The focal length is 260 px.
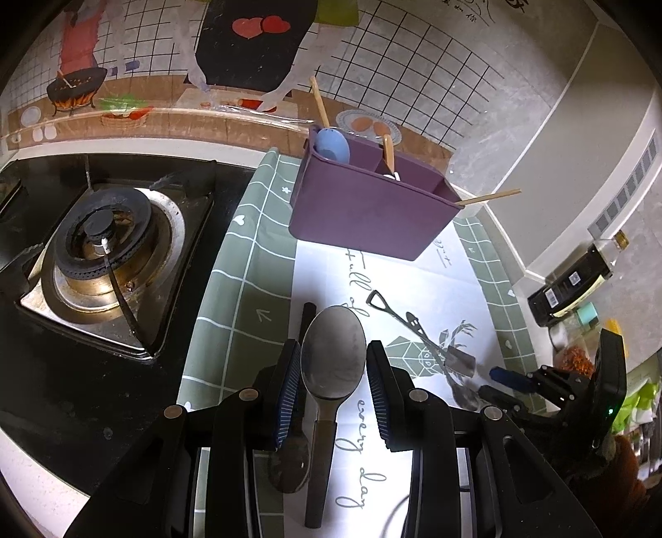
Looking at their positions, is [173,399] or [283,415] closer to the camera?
[283,415]

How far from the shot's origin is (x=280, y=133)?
358mm

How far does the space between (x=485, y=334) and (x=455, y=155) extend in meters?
0.327

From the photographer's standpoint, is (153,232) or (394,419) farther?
(153,232)

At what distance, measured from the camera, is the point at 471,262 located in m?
0.402

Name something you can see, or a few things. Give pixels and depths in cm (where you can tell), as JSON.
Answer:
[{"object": "mat", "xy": [244, 290], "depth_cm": 21.2}, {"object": "purple utensil holder", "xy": [368, 207], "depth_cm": 25.4}, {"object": "dark bottle", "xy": [575, 282]}, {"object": "gas stove", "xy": [104, 248]}, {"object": "large metal spoon", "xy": [333, 356], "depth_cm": 12.2}, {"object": "blue spoon", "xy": [331, 143], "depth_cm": 19.9}]

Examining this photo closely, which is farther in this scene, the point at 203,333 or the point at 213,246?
the point at 213,246

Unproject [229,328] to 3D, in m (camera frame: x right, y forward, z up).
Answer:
(-0.081, 0.187, -0.038)

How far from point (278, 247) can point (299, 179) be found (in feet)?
0.258

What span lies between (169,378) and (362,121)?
0.426 meters

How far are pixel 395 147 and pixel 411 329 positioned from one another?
315 mm

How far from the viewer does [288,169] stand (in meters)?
0.361

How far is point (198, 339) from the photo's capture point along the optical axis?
0.166 metres

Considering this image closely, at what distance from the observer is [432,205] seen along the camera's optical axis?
255mm

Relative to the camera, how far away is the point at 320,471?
0.327 ft

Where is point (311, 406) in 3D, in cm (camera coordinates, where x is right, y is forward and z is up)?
(-1.6, 18.3, -10.0)

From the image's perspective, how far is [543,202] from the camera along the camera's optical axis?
1.097 feet

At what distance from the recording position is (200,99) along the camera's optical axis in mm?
295
